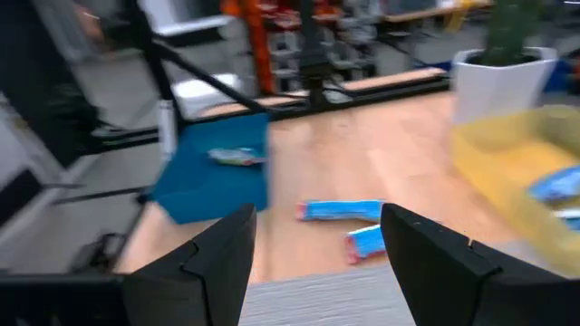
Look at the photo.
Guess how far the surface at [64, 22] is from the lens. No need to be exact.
Around 392 centimetres.

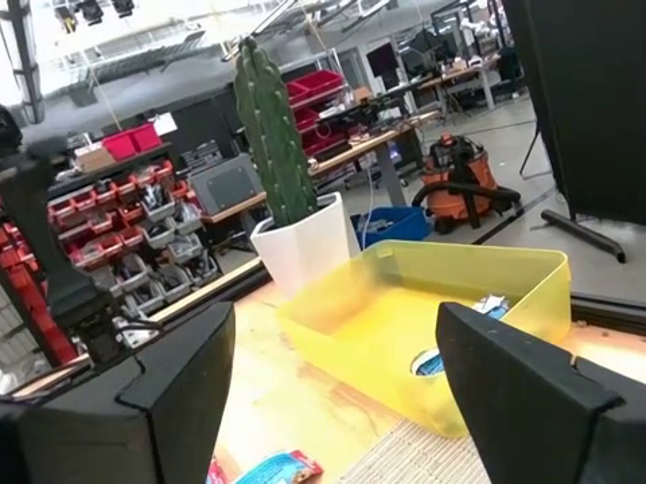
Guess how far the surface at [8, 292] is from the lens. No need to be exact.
Around 218 centimetres.

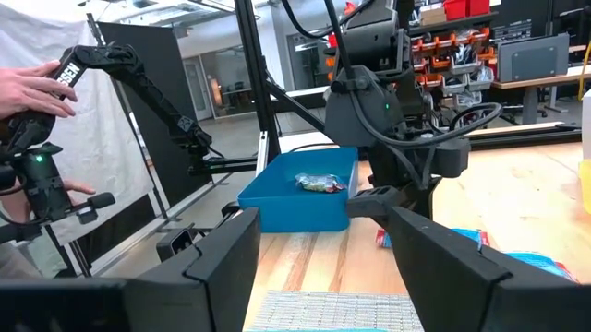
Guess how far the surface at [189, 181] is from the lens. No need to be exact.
Around 317 centimetres.

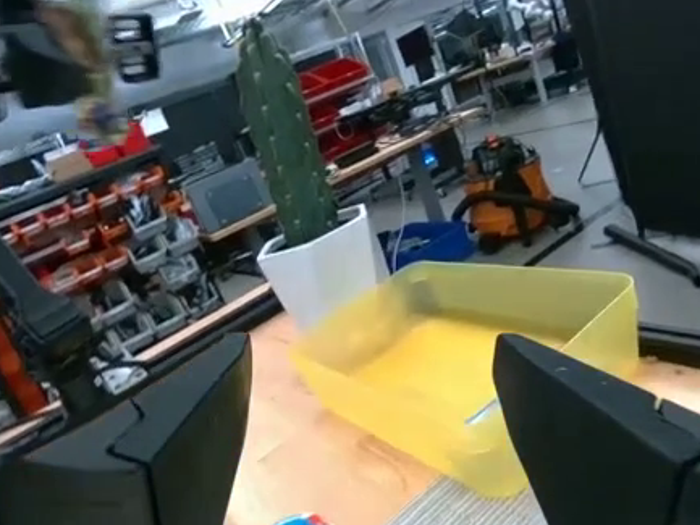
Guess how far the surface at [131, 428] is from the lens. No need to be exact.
Around 6 centimetres.

